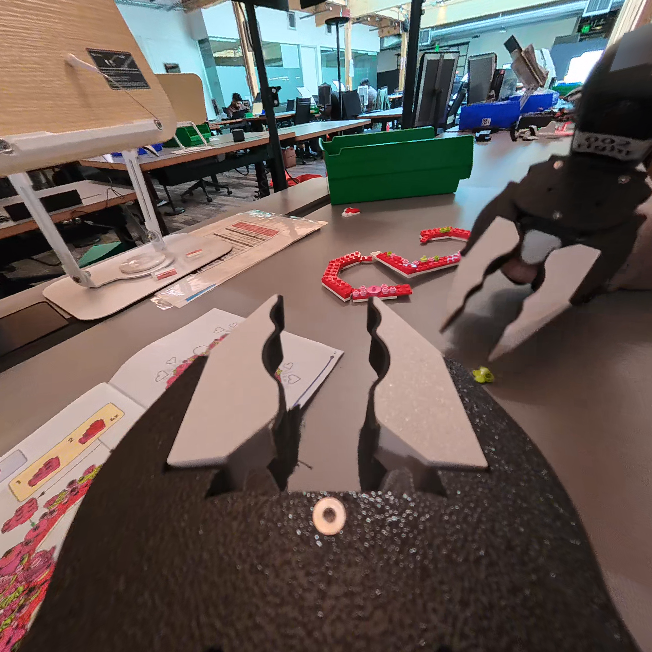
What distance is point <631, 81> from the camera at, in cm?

13.0 cm

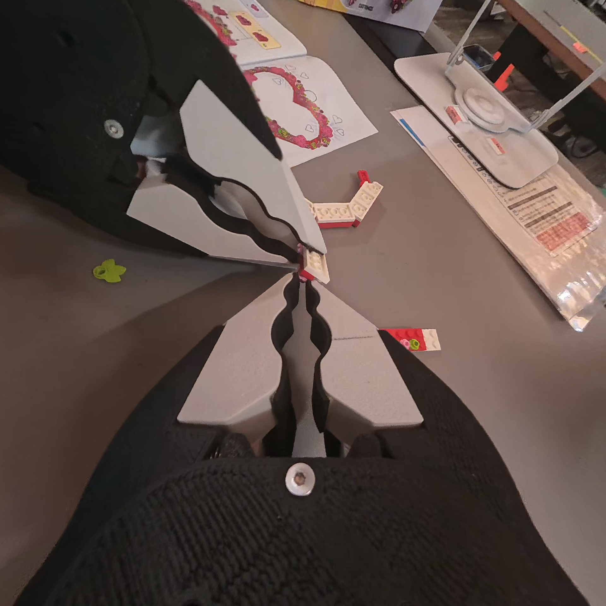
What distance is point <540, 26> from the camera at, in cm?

98.9 cm

